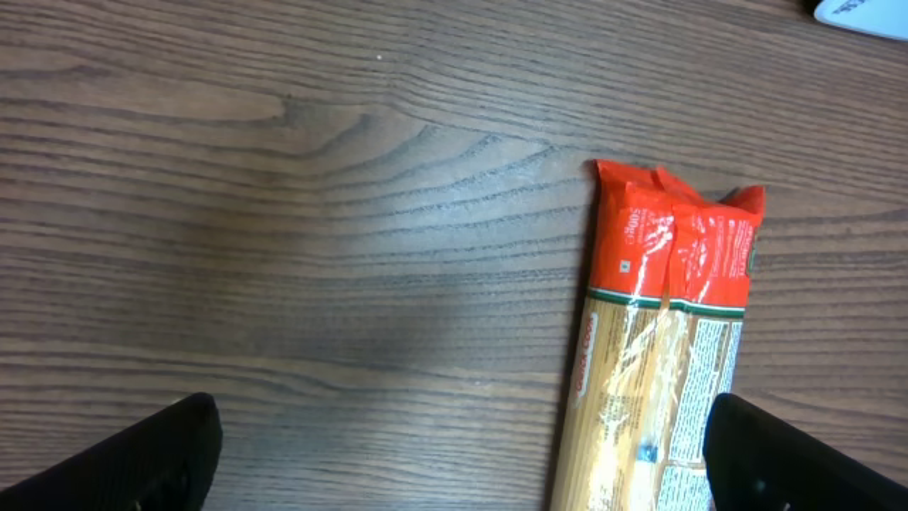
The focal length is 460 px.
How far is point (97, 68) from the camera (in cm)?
19.8
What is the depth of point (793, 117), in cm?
25.9
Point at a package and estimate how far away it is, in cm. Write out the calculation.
Position in the image: (673, 253)
Endpoints: (581, 336), (736, 357)
Span in pixels = sqrt((736 - 581)^2 + (357 - 336)^2) = 156 px
Physical span: about 7.8 cm
Depth = focal length * physical span / span in pixels = 460 * 7.8 / 156 = 23.0 cm
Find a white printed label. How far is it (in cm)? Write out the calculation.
Position in the image: (698, 395)
Endpoints: (684, 461), (713, 321)
Span in pixels = sqrt((713 - 684)^2 + (461 - 321)^2) = 143 px
Physical span: about 7.3 cm
Depth = focal length * physical span / span in pixels = 460 * 7.3 / 143 = 23.5 cm
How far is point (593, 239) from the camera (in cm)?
24.4
